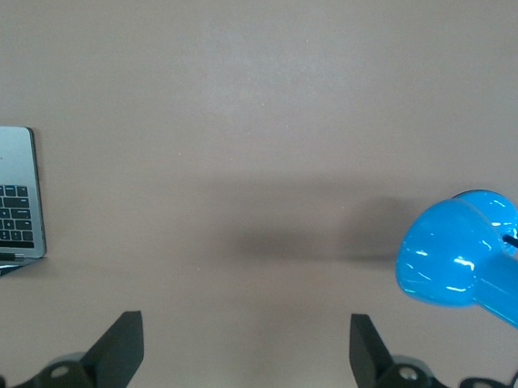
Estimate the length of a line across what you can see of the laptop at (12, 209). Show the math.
Physical size ≈ 23.2 cm
Edge pixels: (12, 127), (12, 270)
Size in the image = 270 - 127 = 143 px
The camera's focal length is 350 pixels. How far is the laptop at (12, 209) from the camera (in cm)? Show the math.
Distance = focal length × physical size / size in the image = 350 × 23.2 / 143 = 56.8 cm
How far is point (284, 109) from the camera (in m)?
0.523
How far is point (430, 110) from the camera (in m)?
0.520
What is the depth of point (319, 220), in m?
0.558
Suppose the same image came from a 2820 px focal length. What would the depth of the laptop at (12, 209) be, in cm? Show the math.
Distance = focal length × physical size / size in the image = 2820 × 23.2 / 143 = 457.5 cm
